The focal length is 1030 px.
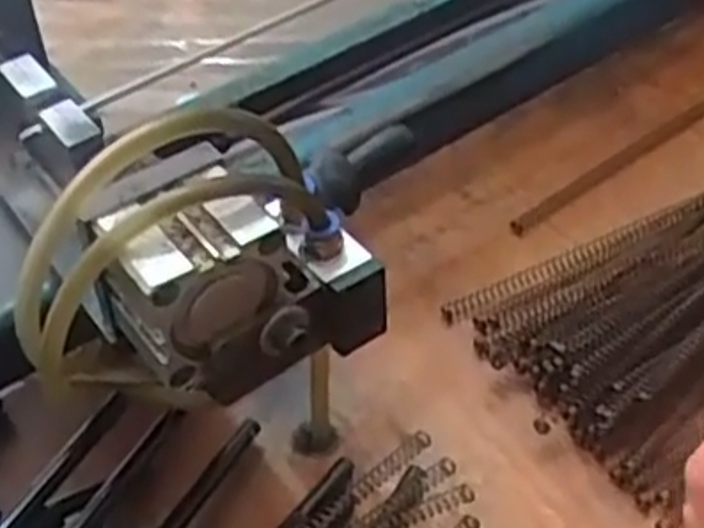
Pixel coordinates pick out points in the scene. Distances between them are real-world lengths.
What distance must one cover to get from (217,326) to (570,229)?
10.49 inches

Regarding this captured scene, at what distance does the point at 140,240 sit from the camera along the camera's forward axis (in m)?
0.334

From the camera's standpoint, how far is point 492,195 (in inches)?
22.72

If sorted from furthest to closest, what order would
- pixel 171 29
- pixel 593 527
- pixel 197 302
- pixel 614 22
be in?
1. pixel 171 29
2. pixel 614 22
3. pixel 593 527
4. pixel 197 302

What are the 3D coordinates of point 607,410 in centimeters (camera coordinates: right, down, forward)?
(11.0, 6.3, 44.8)

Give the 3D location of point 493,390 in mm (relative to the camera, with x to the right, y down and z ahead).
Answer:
(67, 60, 489)

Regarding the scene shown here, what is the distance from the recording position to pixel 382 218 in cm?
57.5

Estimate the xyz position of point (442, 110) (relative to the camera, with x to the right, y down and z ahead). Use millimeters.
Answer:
(45, -77, 516)

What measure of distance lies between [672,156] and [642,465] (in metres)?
0.215

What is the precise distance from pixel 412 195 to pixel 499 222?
52mm

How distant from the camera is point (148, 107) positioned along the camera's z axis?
62.2 centimetres

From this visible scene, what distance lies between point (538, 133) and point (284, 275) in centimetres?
27.9

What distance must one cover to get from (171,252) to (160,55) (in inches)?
14.19

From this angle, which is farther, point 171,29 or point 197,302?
point 171,29

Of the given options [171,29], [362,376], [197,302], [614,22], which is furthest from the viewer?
[171,29]

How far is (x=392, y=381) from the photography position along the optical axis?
0.497 meters

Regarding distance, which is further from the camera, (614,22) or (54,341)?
(614,22)

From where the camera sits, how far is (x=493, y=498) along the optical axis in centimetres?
44.7

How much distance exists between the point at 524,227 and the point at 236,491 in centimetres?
21.4

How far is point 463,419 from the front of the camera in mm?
477

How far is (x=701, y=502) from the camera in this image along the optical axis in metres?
0.354

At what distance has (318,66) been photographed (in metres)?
0.523

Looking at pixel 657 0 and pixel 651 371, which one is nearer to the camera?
pixel 651 371
